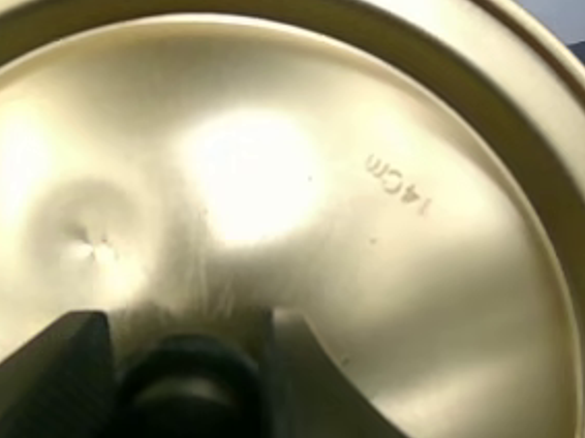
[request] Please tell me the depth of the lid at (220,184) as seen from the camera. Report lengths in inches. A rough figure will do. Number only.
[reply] 6
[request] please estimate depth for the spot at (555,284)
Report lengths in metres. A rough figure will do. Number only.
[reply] 0.15
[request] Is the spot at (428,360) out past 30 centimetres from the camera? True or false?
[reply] False
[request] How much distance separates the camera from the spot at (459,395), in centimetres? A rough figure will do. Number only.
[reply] 15
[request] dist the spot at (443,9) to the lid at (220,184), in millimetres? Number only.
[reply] 52
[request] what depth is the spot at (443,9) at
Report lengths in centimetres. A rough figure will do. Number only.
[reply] 15
